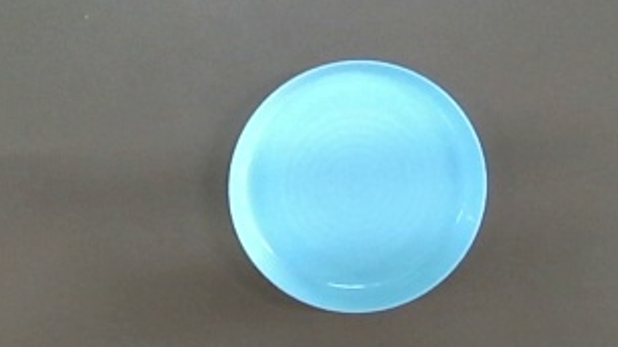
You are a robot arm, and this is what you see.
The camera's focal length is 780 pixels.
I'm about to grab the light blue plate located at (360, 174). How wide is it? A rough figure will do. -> 18 cm
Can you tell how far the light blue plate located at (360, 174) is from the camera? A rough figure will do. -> 57 cm
